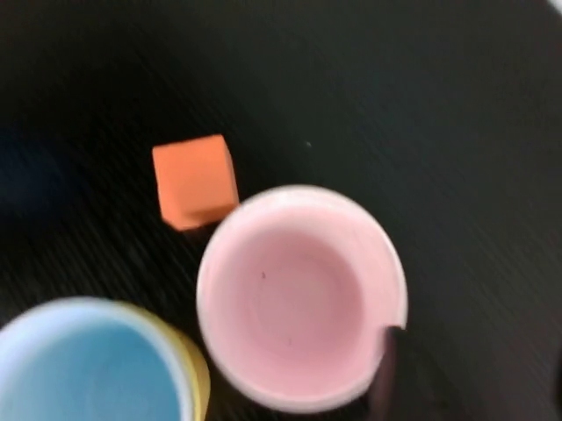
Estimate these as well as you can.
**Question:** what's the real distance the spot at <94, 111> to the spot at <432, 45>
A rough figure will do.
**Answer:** About 195mm.

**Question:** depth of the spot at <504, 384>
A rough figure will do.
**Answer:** About 267mm.

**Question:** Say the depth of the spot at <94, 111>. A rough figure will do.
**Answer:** About 299mm.

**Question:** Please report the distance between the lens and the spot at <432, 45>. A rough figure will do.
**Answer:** About 304mm.

